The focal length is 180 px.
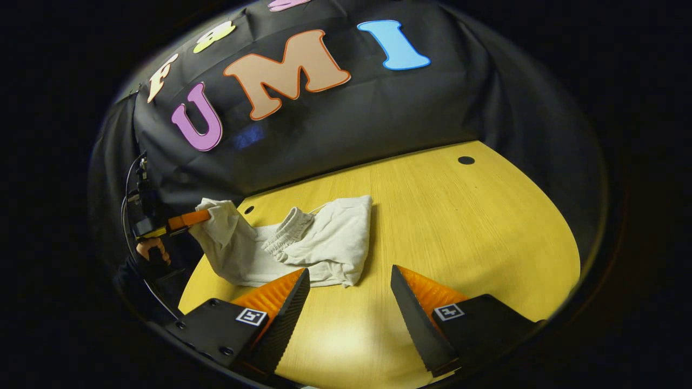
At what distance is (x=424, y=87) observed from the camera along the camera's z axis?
39.2cm

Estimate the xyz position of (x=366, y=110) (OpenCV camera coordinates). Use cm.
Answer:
(6.2, -31.1, 47.1)

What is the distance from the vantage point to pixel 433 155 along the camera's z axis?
1.728 feet

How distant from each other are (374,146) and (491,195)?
0.408m

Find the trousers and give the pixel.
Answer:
[303,248]

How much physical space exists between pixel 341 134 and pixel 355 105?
121 millimetres

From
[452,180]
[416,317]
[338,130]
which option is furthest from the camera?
[338,130]

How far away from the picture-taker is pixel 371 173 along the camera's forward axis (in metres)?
0.568

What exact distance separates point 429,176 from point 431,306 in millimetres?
448

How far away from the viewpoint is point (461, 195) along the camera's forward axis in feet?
1.172

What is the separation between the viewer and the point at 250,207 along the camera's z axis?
706 millimetres

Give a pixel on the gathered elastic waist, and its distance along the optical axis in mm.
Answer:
[289,229], 366 mm

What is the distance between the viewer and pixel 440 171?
45.3 cm

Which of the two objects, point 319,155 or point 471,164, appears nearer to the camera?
point 471,164

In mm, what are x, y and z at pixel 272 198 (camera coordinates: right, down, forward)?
(-318, -5, 696)

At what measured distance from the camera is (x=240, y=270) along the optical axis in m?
0.349

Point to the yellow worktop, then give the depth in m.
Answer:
(476, 226), 0.275 m

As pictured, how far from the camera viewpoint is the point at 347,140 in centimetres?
54.9

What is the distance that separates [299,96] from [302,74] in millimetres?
86

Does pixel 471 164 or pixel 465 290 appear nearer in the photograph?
pixel 465 290
